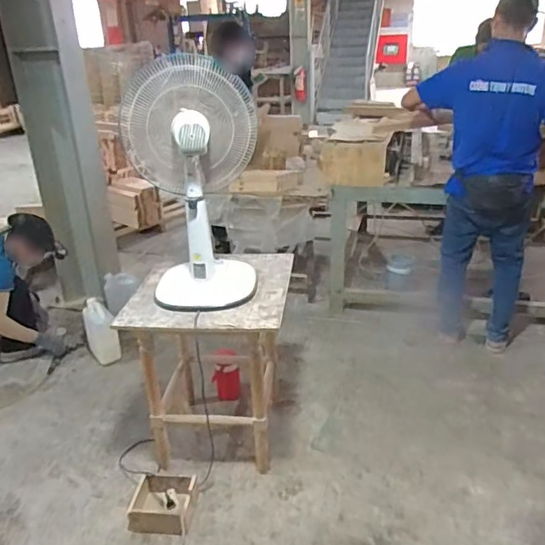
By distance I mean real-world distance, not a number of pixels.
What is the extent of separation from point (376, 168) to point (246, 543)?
170.1 centimetres

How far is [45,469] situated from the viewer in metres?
2.03

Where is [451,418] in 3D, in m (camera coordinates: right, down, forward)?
(0.737, 0.601, 2.138)

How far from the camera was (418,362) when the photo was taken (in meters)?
2.46

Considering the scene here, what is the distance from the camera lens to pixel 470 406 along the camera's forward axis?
2.20 meters

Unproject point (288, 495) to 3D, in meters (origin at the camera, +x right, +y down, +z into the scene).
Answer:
(0.058, 0.778, 1.817)

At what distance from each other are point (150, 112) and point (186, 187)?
0.816 feet

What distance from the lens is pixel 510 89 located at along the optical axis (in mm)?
2050

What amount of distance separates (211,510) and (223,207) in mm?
1540

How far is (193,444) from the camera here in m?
2.13

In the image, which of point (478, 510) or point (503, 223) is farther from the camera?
point (503, 223)

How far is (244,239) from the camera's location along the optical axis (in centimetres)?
289.8

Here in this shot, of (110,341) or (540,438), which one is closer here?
(540,438)

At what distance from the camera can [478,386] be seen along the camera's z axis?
7.573 ft

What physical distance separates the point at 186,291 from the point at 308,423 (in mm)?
819

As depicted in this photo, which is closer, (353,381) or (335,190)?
(353,381)

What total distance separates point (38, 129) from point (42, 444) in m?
1.51

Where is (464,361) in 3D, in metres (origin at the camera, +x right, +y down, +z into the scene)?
(0.912, 0.421, 2.451)

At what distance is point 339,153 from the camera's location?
2561 mm

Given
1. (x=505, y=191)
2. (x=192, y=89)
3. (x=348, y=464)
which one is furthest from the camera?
(x=505, y=191)

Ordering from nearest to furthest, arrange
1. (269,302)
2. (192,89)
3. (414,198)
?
(192,89) → (269,302) → (414,198)

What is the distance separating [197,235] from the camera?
5.386 ft

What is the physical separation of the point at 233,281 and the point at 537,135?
1.43 meters
